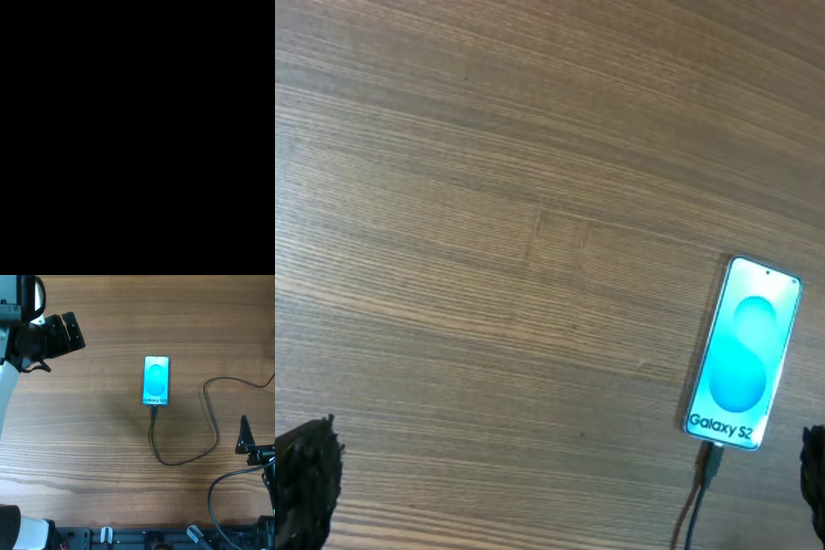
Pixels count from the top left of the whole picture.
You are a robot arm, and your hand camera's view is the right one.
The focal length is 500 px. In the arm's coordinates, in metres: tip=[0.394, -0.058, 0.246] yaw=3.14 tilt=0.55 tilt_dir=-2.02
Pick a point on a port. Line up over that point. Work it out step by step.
Port: pixel (716, 445)
Going straight down, the gripper lands at: (483, 337)
Gap right in the image ≈ 0.185 m
Gap up in the image ≈ -0.088 m
Image right, in the arm's axes = (cos(yaw), sin(yaw)) = (cos(3.14), sin(3.14)) = (-1.000, 0.002)
Image up, in the arm's axes = (-sin(yaw), cos(yaw)) = (-0.002, -1.000)
Move = gap right * image right + gap up * image up = 0.185 * (-1.000, 0.002) + (-0.088) * (-0.002, -1.000) = (-0.185, 0.088) m
New position = tip + move = (0.394, -0.058) + (-0.185, 0.088) = (0.209, 0.030) m
Length of the move = sqrt((-0.185)^2 + 0.088^2) = 0.205 m
Lined up before the move (within 0.02 m)? 0.205 >= 0.02, so no
